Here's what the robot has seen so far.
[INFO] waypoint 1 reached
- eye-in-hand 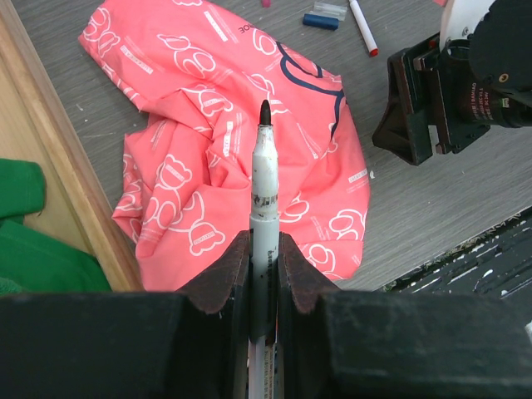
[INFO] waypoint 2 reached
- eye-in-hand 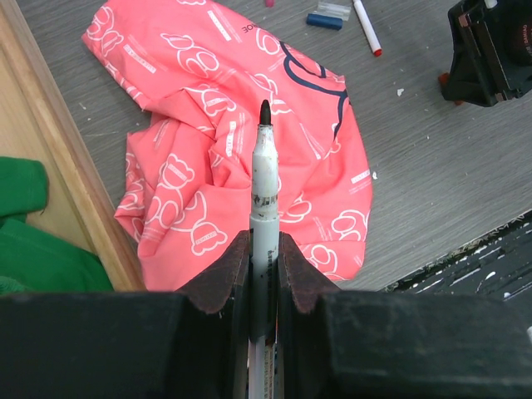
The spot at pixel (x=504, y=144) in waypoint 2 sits 380 mm from the camera.
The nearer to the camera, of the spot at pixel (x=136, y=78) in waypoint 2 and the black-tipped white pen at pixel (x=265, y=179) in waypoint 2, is the black-tipped white pen at pixel (x=265, y=179) in waypoint 2.
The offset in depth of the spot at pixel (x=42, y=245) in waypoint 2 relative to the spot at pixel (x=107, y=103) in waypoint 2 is -50 mm.
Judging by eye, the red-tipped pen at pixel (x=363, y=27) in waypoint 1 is 384 mm from the camera.
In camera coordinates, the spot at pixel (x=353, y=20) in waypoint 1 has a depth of 392 mm.
